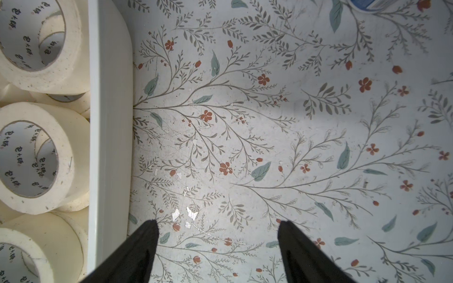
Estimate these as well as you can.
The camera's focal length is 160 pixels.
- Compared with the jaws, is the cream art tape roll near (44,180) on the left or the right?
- left
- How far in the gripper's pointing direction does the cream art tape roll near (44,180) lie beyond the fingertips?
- 10.0 centimeters
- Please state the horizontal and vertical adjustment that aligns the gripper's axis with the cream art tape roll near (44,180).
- left: 23.4 centimeters, down: 5.1 centimeters
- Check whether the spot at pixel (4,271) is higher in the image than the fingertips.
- no
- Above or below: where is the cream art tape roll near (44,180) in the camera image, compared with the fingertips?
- above
